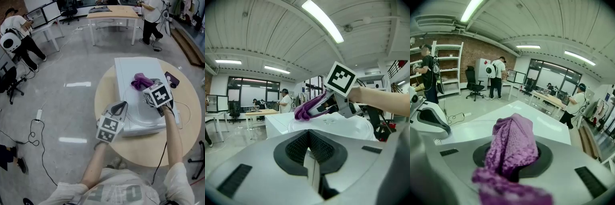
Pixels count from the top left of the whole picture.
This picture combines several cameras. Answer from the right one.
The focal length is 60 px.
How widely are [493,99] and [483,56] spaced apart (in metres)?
2.378

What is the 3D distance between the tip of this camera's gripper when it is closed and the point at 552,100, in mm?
2041

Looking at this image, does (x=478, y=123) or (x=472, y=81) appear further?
(x=472, y=81)

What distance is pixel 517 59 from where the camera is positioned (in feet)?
13.992

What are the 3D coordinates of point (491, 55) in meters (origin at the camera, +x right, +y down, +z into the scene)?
(-1.204, -2.615, 2.770)

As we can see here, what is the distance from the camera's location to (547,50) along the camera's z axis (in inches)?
90.98

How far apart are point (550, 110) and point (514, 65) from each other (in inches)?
167.24

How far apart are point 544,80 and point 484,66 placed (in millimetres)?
3751

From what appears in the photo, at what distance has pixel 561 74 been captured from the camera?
2994 millimetres

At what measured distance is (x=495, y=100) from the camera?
2.362 metres

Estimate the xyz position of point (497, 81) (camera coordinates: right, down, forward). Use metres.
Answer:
(-0.515, -0.733, 1.974)

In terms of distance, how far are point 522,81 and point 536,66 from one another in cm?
257.1

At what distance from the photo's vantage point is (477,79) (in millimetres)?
2478

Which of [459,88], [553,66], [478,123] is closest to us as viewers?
[478,123]

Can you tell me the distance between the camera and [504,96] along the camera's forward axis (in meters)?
2.916

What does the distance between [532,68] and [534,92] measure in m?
3.099

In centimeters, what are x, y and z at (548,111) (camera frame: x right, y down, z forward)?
(178.2, 44.9, 272.0)

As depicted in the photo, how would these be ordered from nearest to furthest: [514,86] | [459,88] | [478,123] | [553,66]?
[478,123] < [459,88] < [553,66] < [514,86]

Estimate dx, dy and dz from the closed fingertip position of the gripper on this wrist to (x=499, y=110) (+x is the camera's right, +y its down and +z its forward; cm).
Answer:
(-4.6, -2.4, 12.9)

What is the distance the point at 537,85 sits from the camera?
162.03 inches

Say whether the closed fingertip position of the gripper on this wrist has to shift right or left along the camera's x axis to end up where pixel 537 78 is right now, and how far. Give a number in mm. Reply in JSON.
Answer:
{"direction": "right", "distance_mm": 1763}

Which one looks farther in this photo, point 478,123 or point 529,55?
point 529,55

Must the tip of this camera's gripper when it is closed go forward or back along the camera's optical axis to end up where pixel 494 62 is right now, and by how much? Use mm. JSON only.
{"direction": "forward", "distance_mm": 1525}

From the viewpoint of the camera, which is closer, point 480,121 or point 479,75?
point 480,121

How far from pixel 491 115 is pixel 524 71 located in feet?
15.812

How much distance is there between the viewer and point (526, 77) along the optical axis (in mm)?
4381

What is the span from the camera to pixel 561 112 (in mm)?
2891
